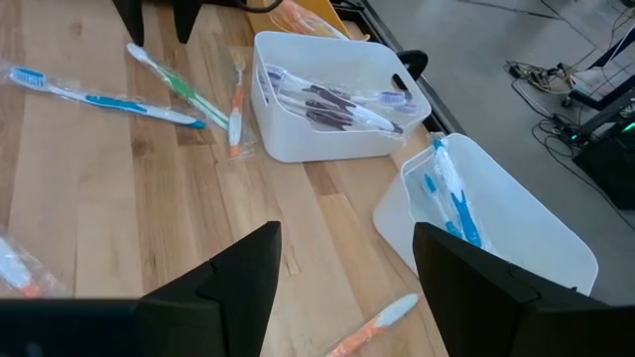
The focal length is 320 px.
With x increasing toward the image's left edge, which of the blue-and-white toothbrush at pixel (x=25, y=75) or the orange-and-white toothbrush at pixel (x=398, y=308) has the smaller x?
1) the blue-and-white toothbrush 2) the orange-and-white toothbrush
2
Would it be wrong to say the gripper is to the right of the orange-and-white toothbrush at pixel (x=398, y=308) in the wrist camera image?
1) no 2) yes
2
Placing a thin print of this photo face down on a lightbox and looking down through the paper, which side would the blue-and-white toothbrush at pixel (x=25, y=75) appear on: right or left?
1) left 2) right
2
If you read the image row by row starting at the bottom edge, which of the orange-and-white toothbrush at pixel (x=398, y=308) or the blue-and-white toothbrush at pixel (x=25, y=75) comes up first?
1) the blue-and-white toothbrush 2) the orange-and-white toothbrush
2
